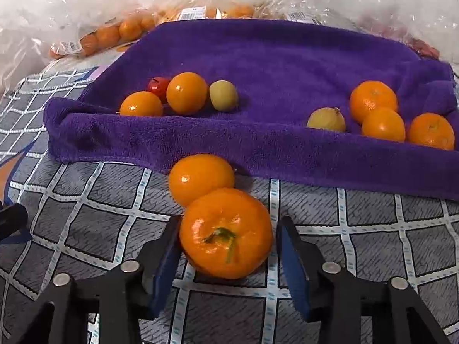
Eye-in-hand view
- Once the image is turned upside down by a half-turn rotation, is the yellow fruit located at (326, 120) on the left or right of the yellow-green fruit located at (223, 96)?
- Left
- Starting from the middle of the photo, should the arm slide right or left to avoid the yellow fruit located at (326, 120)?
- Left
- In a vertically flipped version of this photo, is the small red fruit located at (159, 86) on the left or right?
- Left
